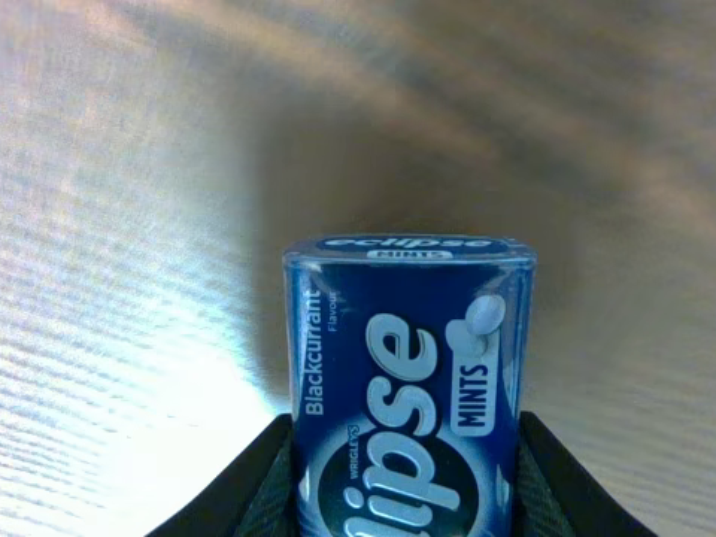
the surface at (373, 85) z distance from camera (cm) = 10.0
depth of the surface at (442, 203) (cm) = 10.4
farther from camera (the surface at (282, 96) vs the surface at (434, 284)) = surface at (282, 96)
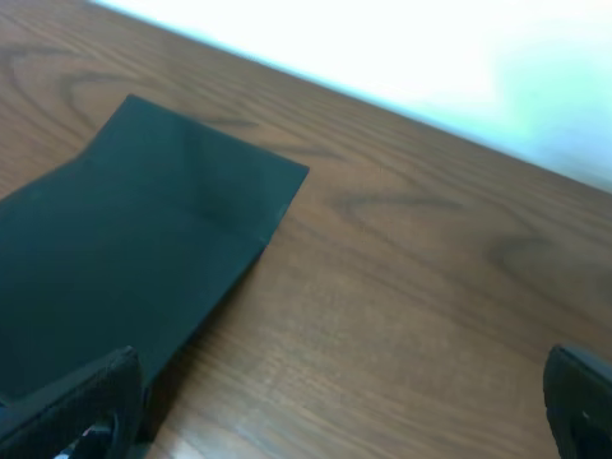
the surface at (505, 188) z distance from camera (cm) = 34.3
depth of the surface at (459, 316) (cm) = 30.9
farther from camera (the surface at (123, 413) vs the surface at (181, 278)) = surface at (181, 278)
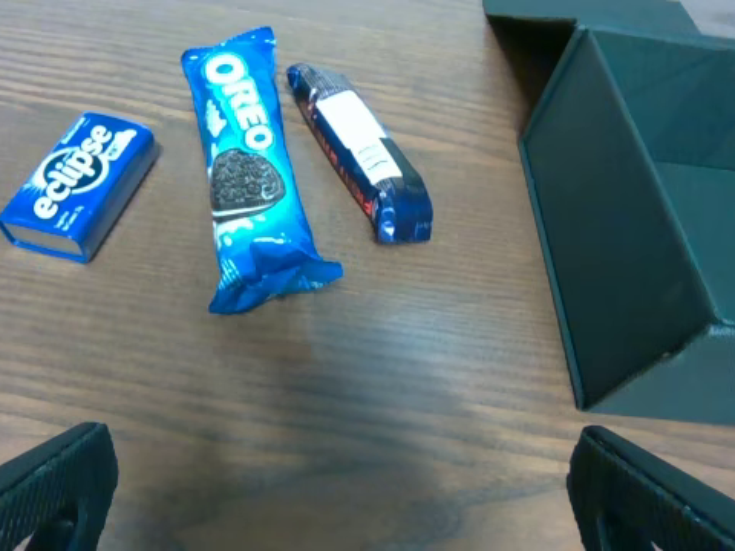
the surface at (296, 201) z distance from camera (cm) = 22.1
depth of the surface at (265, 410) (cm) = 20.2
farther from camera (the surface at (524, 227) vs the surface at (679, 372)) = surface at (524, 227)
